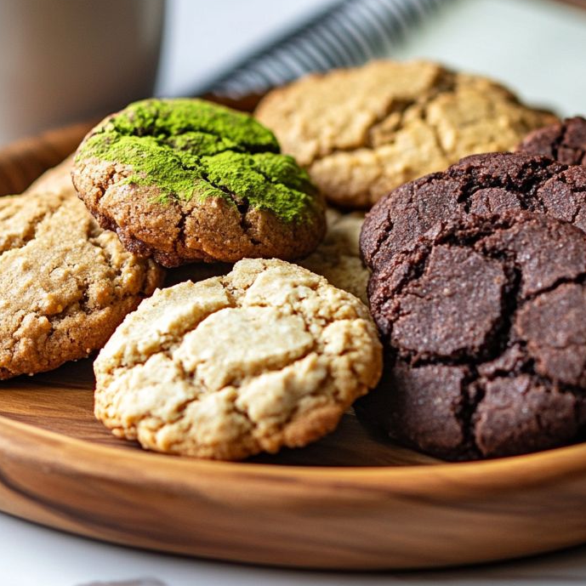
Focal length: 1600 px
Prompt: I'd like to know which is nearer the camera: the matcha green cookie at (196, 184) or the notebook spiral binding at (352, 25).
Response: The matcha green cookie.

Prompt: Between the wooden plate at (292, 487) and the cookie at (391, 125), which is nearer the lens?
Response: The wooden plate.

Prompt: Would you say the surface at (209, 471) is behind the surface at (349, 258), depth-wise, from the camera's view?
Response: No.

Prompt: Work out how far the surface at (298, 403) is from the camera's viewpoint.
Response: ~14.3 inches.

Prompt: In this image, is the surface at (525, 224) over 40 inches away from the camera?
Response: No.

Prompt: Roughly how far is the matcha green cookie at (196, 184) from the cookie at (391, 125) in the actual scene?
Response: ~3.5 inches.

